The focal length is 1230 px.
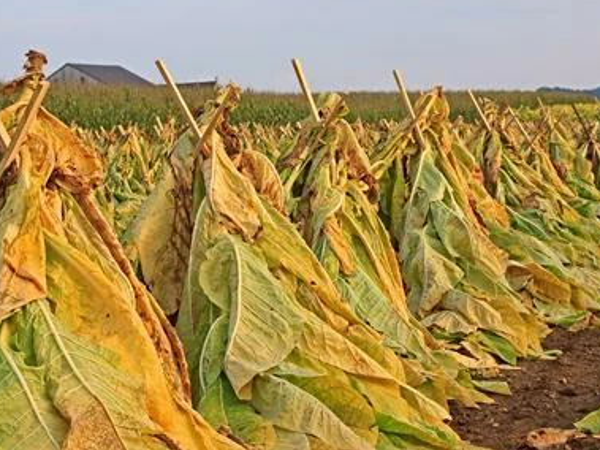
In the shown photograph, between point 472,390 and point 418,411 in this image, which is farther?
point 472,390

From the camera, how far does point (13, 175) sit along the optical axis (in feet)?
12.0

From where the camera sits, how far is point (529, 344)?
26.2 feet

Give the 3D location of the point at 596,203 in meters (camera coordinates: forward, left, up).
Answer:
(14.04, -3.34, 0.24)

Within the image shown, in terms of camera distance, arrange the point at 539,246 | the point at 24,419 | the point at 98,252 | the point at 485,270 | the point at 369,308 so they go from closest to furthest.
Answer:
the point at 24,419 < the point at 98,252 < the point at 369,308 < the point at 485,270 < the point at 539,246

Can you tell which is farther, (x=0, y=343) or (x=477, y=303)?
(x=477, y=303)

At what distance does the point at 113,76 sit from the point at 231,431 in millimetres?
63341

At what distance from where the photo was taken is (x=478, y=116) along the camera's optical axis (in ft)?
39.8

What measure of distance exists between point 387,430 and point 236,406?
0.74 m

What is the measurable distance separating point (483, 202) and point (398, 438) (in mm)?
4636

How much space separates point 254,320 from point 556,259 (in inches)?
215

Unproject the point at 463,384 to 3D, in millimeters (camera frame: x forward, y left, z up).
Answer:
(6793, -891, -870)

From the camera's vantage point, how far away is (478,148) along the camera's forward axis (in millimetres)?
11968

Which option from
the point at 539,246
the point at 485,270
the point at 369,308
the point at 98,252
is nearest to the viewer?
the point at 98,252

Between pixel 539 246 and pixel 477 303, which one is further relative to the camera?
pixel 539 246

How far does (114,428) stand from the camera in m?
3.24

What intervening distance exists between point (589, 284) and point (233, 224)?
5790 millimetres

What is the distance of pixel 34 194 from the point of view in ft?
11.7

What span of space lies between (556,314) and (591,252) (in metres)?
2.42

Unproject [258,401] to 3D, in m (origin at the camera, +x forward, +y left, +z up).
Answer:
(4.79, 0.16, -0.69)

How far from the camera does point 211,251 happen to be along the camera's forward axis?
5191 millimetres

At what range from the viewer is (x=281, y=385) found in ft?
15.7

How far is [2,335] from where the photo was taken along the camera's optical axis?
3.44 meters
